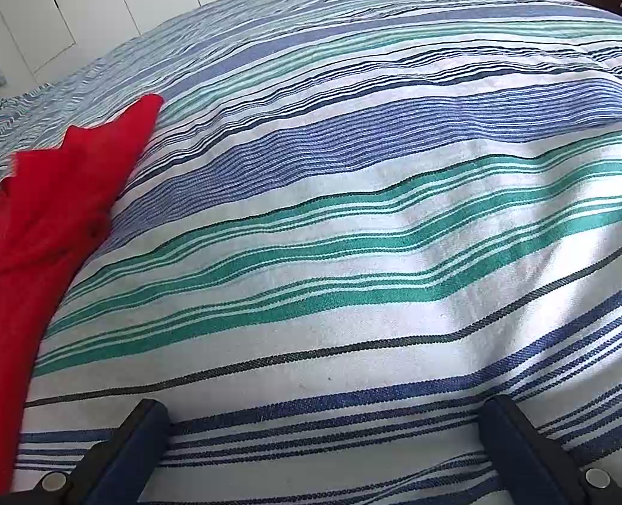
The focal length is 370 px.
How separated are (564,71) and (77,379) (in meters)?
0.319

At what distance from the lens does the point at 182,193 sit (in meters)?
0.172

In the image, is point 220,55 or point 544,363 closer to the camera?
point 544,363

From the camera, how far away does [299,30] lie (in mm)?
339

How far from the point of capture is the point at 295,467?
7.5cm

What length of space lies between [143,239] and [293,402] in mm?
108

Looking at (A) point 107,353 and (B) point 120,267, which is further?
(B) point 120,267

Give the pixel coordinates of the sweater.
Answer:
[17, 256]

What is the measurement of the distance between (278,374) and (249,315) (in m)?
0.023

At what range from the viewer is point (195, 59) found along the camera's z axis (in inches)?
15.42

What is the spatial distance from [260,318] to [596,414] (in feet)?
0.320

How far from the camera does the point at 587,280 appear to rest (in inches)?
3.42

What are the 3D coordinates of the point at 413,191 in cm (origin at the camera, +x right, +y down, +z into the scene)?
(3.7, -2.3, 13.1)

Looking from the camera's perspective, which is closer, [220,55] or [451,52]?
[451,52]

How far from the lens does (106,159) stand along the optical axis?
0.221 metres

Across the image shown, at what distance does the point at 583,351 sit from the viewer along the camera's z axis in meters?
0.074

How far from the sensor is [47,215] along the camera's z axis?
19.3 centimetres

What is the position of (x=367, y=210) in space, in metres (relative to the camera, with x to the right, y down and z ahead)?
(0.020, -0.015, 0.129)
